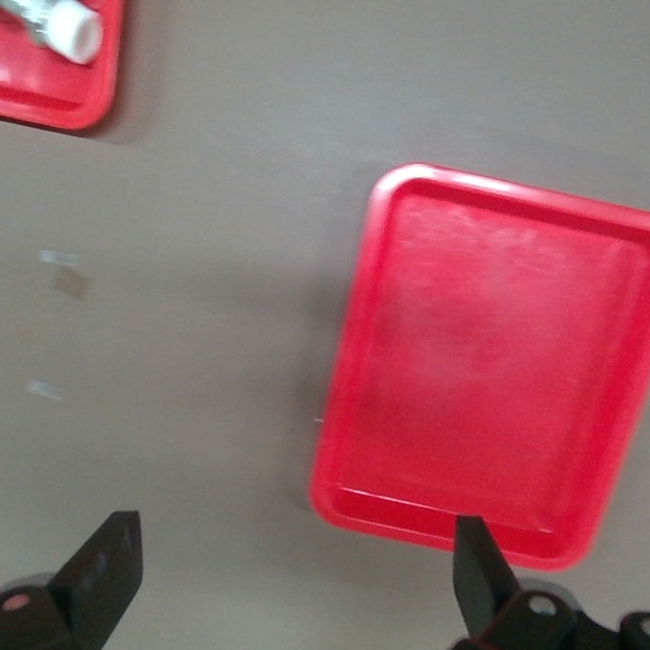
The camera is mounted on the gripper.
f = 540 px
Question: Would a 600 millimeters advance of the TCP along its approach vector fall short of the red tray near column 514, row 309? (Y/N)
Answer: N

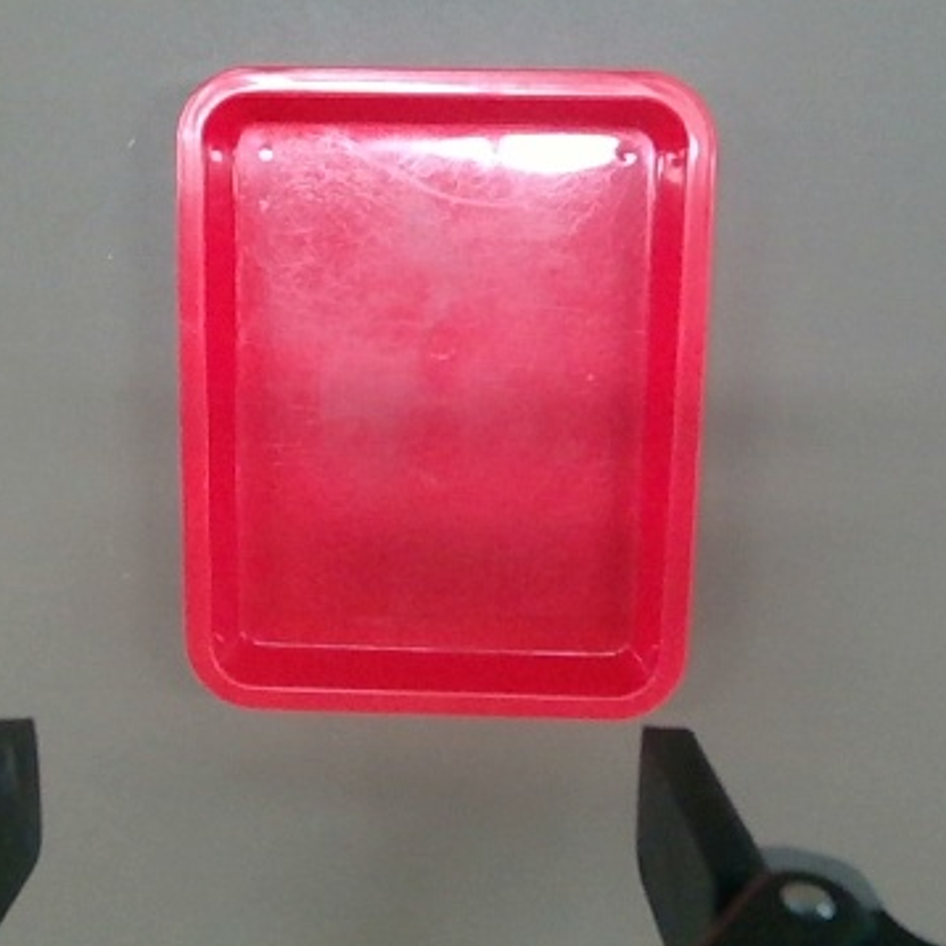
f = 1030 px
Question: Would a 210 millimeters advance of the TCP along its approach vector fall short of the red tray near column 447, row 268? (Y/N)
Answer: Y

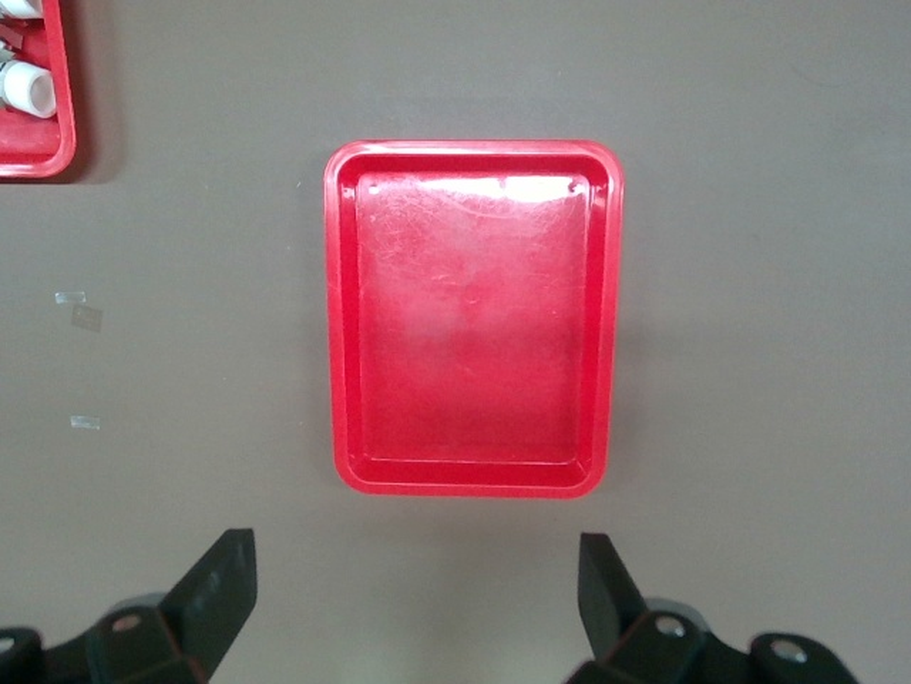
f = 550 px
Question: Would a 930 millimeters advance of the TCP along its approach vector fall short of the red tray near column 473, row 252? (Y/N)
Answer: N

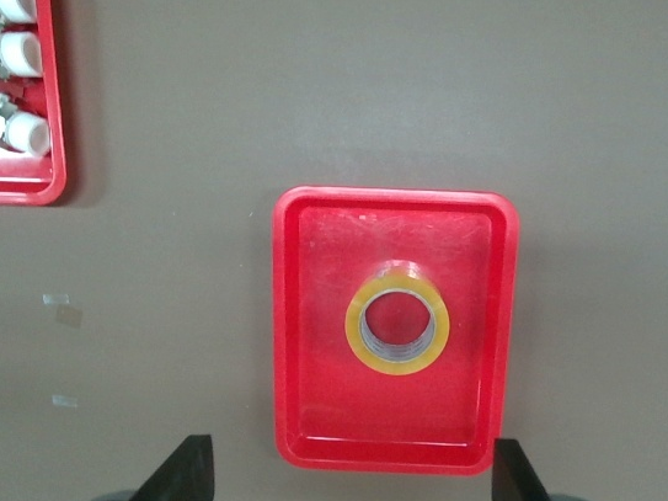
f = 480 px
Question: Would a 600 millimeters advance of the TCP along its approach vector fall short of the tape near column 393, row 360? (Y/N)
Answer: N

